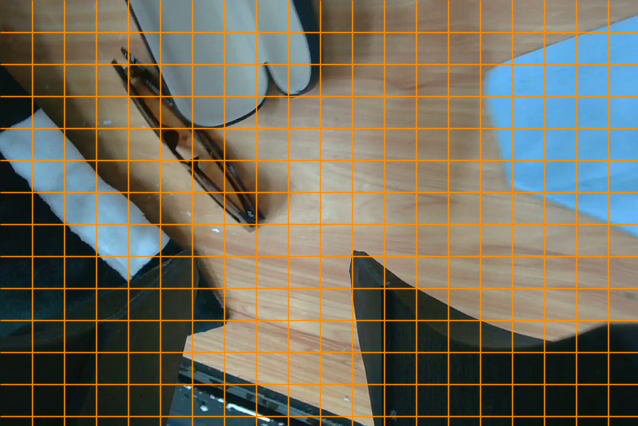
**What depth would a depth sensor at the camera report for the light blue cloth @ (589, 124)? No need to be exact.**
Approximately 18 cm.

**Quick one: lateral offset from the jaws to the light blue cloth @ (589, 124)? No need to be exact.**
Right 15 cm.

